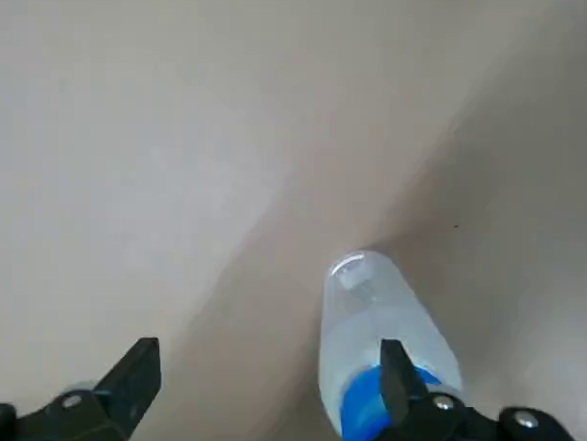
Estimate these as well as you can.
How far from the camera would you say point column 548, row 223 is?

Approximately 15.9 inches.

Compute the depth of point column 388, row 126 in camera coordinates.

Approximately 15.9 inches.

How far back from the lens is point column 345, row 405?

Approximately 7.8 inches.

